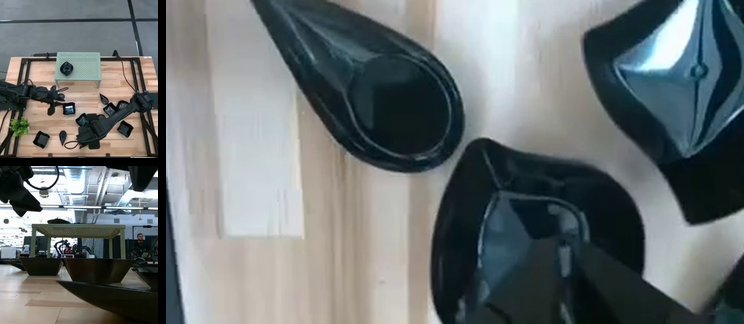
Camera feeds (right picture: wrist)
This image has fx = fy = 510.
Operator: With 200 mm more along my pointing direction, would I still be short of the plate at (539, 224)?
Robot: No.
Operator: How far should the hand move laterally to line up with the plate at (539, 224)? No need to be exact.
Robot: Left by 3 mm.
